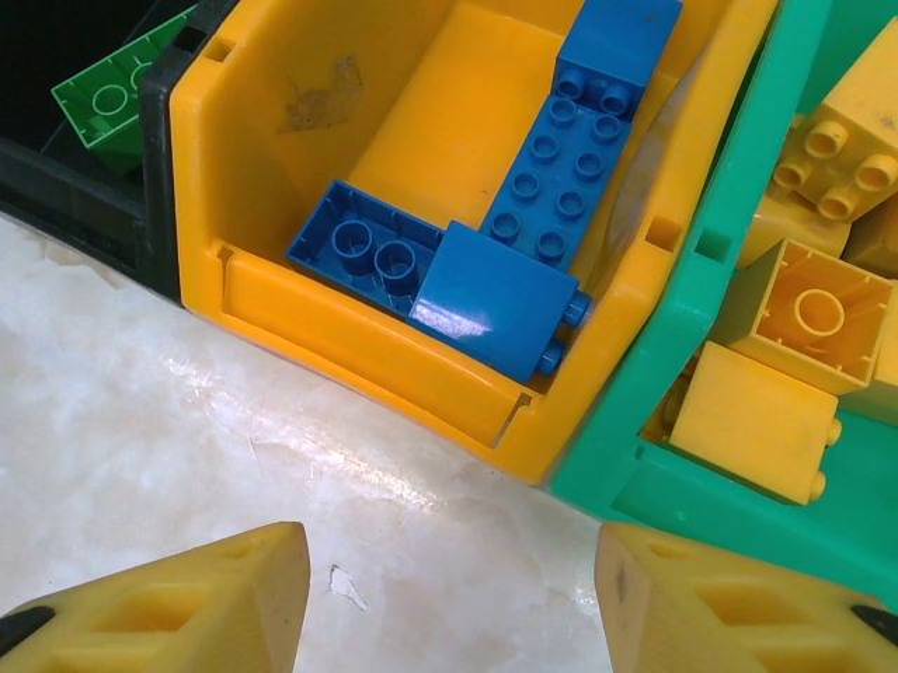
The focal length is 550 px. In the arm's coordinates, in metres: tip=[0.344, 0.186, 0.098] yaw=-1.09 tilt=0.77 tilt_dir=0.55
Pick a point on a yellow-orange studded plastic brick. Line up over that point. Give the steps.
Yellow-orange studded plastic brick: at (803, 311)
Going straight down, the gripper lands at: (467, 537)
Offset right in the image ≈ 0.094 m
Offset up in the image ≈ 0.059 m
Image right, in the arm's axes = (cos(yaw), sin(yaw)) = (cos(-1.09), sin(-1.09)) = (0.462, -0.887)
Image up, in the arm's axes = (-sin(yaw), cos(yaw)) = (0.887, 0.462)
Move = offset right × image right + offset up × image up = 0.094 × (0.462, -0.887) + 0.059 × (0.887, 0.462) = (0.096, -0.056) m
Goal = tip + move = (0.344, 0.186) + (0.096, -0.056) = (0.440, 0.130) m
Length of the move = √(0.096² + (-0.056)²) = 0.111 m
Lined up to begin with (within 0.02 m)? 0.111 ≥ 0.02, so no
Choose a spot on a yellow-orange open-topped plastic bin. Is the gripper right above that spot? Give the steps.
Yellow-orange open-topped plastic bin: at (403, 98)
Going straight down, the gripper lands at: (467, 537)
Offset right in the image ≈ -0.023 m
Offset up in the image ≈ 0.164 m
Image right, in the arm's axes = (cos(yaw), sin(yaw)) = (cos(-1.09), sin(-1.09)) = (0.462, -0.887)
Image up, in the arm's axes = (-sin(yaw), cos(yaw)) = (0.887, 0.462)
Move = offset right × image right + offset up × image up = -0.023 × (0.462, -0.887) + 0.164 × (0.887, 0.462) = (0.135, 0.096) m
Goal = tip + move = (0.344, 0.186) + (0.135, 0.096) = (0.479, 0.282) m
Length of the move = √(0.135² + 0.096²) = 0.166 m
Lined up (within 0.02 m)? 0.166 ≥ 0.02, so no
